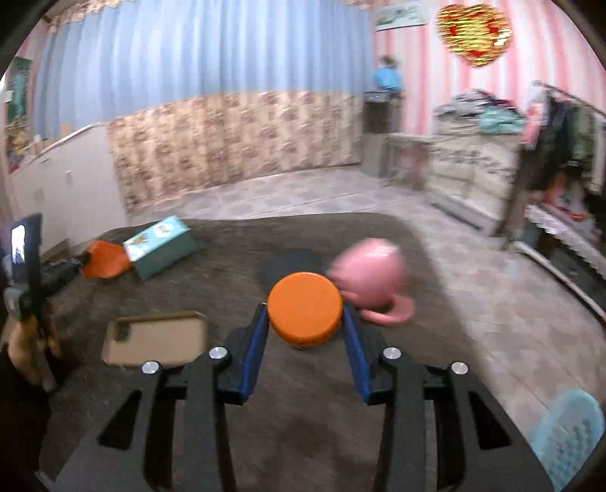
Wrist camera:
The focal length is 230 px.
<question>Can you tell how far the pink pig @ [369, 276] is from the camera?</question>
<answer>Its depth is about 9.6 inches.</answer>
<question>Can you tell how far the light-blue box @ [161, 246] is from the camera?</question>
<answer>Its depth is about 12.4 inches.</answer>
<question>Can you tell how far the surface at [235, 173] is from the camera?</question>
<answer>Its depth is about 89.0 inches.</answer>
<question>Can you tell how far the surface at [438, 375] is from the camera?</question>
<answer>Its depth is about 2.5 inches.</answer>
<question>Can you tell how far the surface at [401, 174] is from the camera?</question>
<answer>Its depth is about 92.3 inches.</answer>
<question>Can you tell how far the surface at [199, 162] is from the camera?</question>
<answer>Its depth is about 79.0 inches.</answer>
